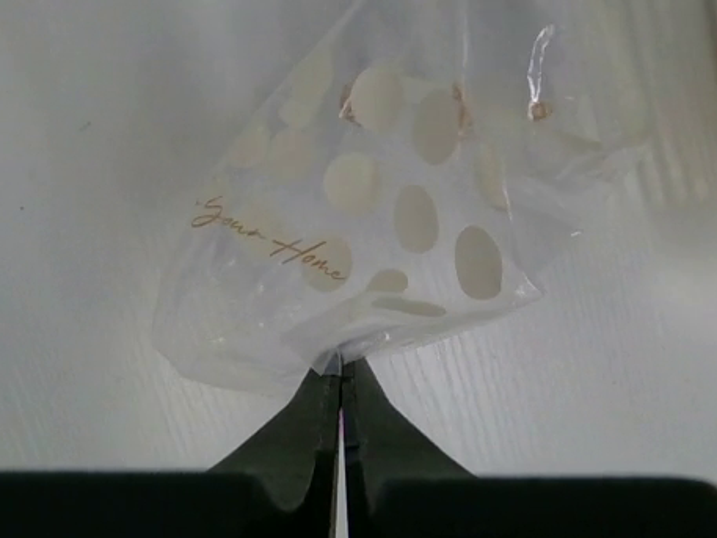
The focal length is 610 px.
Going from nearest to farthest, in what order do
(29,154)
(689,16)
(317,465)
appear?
(317,465)
(29,154)
(689,16)

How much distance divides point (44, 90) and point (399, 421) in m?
0.227

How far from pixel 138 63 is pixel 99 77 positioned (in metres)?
0.017

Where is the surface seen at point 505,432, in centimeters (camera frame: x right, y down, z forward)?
(7.0, 7.7, 28.7)

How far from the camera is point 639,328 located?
11.36 inches

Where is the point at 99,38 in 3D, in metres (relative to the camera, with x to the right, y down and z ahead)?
(-0.106, -0.095, 0.252)

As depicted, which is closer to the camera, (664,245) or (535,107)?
(535,107)

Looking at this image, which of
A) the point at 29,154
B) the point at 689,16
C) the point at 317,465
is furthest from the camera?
the point at 689,16

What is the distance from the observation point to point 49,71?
9.91 inches

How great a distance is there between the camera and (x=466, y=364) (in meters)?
0.282

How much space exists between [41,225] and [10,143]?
35mm

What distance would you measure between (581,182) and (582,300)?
54 mm

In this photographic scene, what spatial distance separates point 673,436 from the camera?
296 millimetres

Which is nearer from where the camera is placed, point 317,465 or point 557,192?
point 317,465

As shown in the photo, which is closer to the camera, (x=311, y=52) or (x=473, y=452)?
(x=311, y=52)

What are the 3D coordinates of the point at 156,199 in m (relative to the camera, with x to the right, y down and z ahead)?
(-0.086, -0.029, 0.261)

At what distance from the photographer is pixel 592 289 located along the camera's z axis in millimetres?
284

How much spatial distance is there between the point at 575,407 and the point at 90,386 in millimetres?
223

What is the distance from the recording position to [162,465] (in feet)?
0.892

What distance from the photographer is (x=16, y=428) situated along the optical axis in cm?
26.4

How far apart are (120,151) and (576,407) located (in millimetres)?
237

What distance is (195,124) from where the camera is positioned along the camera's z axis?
259 mm

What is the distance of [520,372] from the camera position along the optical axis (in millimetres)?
285
